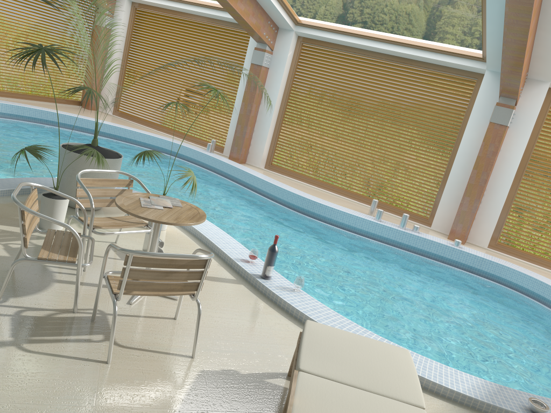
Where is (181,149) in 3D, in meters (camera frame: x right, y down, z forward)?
(-2.13, -1.30, 10.80)

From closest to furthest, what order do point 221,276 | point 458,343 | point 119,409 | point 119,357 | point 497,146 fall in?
1. point 119,409
2. point 119,357
3. point 221,276
4. point 458,343
5. point 497,146

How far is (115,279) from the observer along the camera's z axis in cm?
312

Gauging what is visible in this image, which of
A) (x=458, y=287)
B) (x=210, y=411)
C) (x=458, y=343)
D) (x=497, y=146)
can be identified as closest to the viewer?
(x=210, y=411)

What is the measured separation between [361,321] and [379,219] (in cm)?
359

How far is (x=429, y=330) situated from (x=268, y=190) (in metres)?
4.73

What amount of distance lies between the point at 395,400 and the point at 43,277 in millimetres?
2713

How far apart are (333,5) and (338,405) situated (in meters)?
16.7

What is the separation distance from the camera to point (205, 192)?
853 cm

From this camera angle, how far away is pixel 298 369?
2566 millimetres

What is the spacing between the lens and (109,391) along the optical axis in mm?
2638

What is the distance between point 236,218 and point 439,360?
151 inches

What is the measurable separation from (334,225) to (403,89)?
10.7 feet

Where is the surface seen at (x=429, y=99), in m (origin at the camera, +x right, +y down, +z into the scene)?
(3.04, -2.11, 9.41)

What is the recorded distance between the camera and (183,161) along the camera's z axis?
10.7 meters

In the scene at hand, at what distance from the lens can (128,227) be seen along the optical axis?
4158 mm

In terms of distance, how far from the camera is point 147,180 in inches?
327

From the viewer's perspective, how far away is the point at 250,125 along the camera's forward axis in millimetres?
10645

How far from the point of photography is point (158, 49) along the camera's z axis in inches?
495

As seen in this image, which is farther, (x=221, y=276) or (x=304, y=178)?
(x=304, y=178)

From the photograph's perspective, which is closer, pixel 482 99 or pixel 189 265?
pixel 189 265

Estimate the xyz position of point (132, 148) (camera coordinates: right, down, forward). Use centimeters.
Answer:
(-320, -129, 1065)

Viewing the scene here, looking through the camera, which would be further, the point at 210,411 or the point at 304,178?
the point at 304,178
